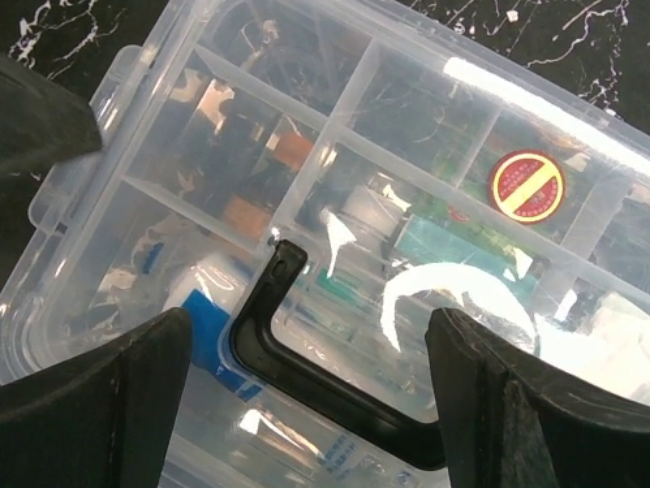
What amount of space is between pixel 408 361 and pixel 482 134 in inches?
2.85

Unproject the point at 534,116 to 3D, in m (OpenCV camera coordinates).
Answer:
(0.063, -0.038, 0.154)

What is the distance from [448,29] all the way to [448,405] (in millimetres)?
229

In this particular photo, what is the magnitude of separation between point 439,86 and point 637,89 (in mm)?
183

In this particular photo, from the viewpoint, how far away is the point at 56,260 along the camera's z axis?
166mm

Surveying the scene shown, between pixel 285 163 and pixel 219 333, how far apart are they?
57 millimetres

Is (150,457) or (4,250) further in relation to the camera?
(4,250)

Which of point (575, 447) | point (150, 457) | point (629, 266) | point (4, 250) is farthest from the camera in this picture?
point (4, 250)

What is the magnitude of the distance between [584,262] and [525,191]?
0.028 m

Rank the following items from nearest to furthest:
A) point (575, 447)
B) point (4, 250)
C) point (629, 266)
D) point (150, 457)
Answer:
point (575, 447) → point (150, 457) → point (629, 266) → point (4, 250)

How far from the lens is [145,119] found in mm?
167

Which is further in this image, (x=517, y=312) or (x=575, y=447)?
(x=517, y=312)

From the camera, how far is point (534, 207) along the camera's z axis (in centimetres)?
15.4

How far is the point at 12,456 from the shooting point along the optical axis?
64 mm

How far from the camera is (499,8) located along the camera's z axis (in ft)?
0.929

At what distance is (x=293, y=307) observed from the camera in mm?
159

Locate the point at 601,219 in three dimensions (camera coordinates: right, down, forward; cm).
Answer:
(8.3, -0.7, 15.2)

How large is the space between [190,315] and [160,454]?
0.049 metres

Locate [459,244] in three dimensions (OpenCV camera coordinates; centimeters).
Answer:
(4.1, 0.0, 15.5)

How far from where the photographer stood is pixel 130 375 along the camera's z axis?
0.101 meters

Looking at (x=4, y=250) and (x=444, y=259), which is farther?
(x=4, y=250)

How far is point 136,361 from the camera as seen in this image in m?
0.105

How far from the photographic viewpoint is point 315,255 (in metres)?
0.159
